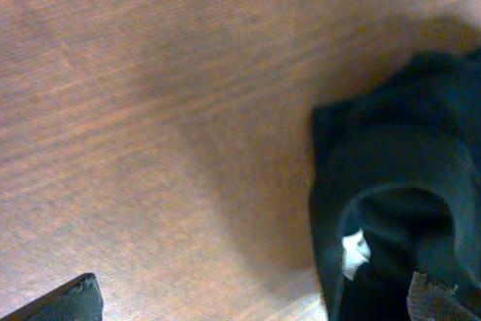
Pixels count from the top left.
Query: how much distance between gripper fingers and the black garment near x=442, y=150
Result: ~0.119 metres
